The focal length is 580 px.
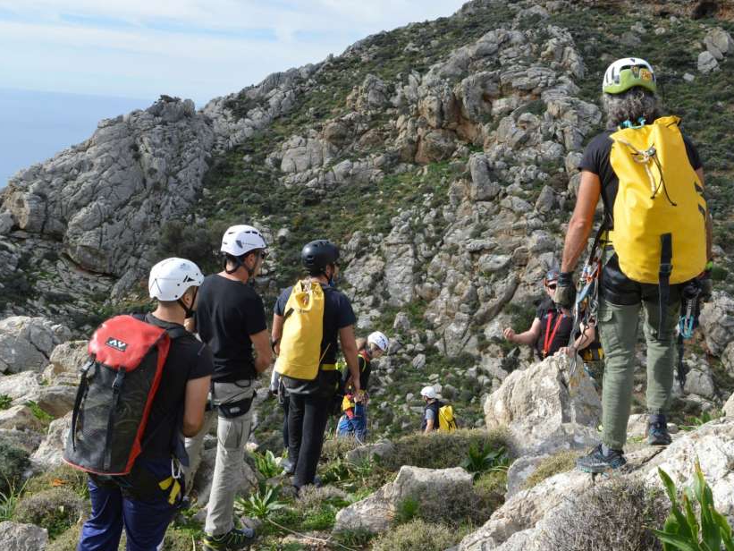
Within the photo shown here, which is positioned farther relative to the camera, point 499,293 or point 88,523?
point 499,293

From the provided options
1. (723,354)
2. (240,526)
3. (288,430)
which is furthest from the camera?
(723,354)

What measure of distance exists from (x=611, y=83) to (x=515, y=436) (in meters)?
4.16

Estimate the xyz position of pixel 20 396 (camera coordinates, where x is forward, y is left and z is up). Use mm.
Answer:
(10950, 6194, -2175)

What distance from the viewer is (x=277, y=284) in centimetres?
2789

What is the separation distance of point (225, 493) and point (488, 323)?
18613mm

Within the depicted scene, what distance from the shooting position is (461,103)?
32053 millimetres

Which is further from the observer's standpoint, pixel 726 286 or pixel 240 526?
pixel 726 286

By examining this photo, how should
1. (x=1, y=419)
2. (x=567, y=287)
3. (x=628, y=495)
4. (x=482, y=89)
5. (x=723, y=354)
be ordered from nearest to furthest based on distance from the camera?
(x=628, y=495) → (x=567, y=287) → (x=1, y=419) → (x=723, y=354) → (x=482, y=89)

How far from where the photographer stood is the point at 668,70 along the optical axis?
110ft

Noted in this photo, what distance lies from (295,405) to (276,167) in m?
32.9

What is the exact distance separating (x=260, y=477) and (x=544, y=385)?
3.85 metres

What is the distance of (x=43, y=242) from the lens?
31163 millimetres

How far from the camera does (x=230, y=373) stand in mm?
4375

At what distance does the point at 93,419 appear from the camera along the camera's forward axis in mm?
3150

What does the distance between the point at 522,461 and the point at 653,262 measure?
2.48 m

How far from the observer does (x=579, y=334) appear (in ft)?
12.5

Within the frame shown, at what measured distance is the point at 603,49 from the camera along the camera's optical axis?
34.8m

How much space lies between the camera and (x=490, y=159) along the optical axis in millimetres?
27288

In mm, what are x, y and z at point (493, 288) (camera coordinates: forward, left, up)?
(22593, -5029, -512)

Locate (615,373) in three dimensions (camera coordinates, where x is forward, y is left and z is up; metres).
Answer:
(3.28, -1.45, -0.57)

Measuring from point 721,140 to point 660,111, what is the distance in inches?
1121

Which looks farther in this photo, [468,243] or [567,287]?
[468,243]
